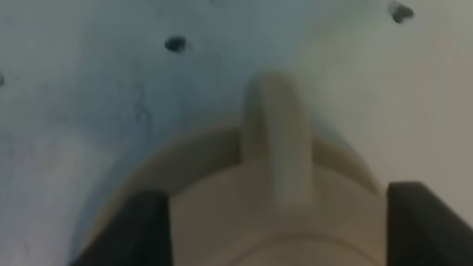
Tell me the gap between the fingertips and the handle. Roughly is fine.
0.06m.

